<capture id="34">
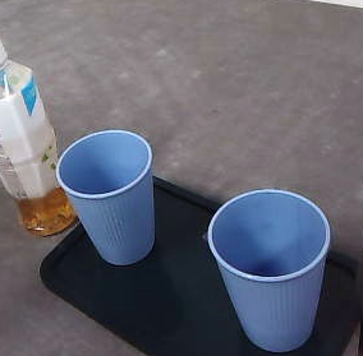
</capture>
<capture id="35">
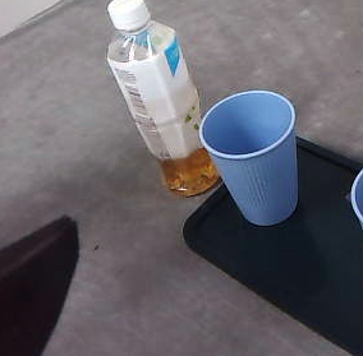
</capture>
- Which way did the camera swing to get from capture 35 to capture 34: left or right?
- Right
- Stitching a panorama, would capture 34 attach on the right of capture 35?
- Yes
